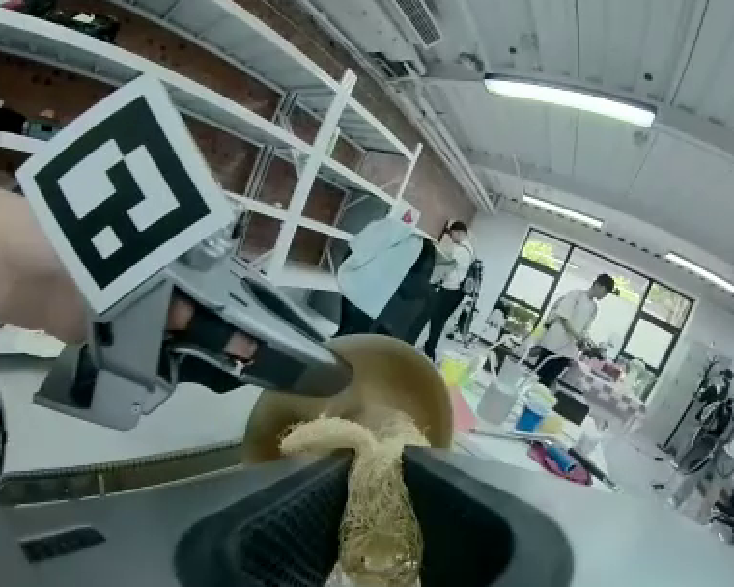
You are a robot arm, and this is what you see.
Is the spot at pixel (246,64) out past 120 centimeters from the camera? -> Yes.
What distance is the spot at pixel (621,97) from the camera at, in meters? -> 1.256 meters from the camera.
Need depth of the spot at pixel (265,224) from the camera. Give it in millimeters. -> About 2325 millimeters.
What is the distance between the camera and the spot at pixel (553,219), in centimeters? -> It's roughly 474.1 centimeters from the lens.
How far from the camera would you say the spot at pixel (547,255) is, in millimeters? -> 4831 millimeters or so.
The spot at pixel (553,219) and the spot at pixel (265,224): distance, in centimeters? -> 496.5 centimeters or so.
